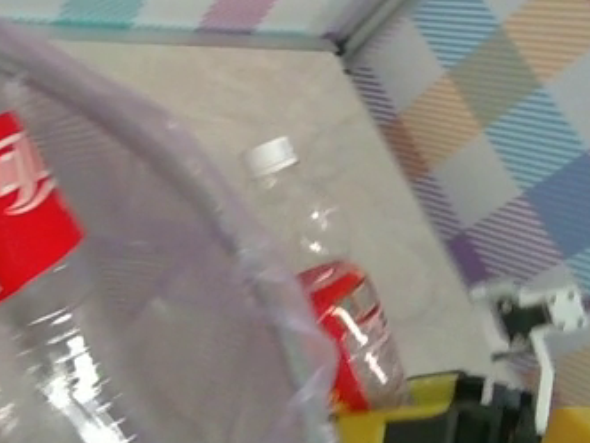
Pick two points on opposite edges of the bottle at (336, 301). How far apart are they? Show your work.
True size ≈ 15.8 cm
Endpoints: (272, 139), (378, 407)
Size in pixels = √((378 - 272)² + (407 - 139)²) = 288 px
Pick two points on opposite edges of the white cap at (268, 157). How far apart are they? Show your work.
True size ≈ 2.8 cm
Endpoints: (247, 167), (293, 147)
Size in pixels = √((293 - 247)² + (167 - 147)²) = 50 px
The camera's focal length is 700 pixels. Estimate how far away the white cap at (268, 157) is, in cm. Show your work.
Depth = focal length × true size / size in pixels = 700 × 2.8 / 50 = 39.2 cm
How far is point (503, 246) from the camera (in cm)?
81.5
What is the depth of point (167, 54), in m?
0.729
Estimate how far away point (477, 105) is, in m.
0.828
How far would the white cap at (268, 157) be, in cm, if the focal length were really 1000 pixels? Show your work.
Depth = focal length × true size / size in pixels = 1000 × 2.8 / 50 = 56.0 cm
